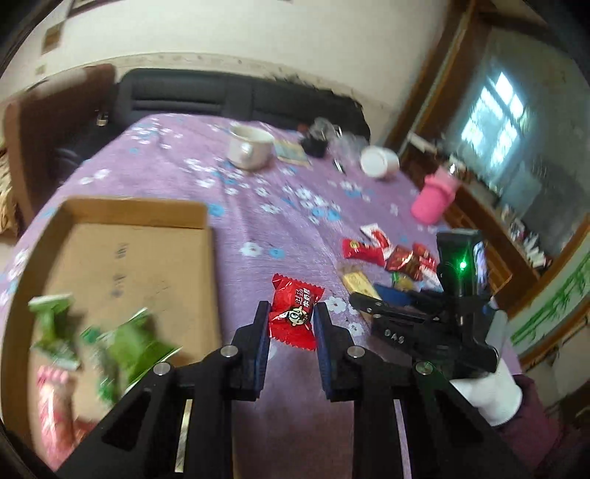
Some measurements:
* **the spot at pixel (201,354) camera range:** 16 cm
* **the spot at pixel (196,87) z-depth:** 104 cm
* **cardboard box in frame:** Yes
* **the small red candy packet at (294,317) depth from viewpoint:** 12 cm
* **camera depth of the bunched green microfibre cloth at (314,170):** Not found
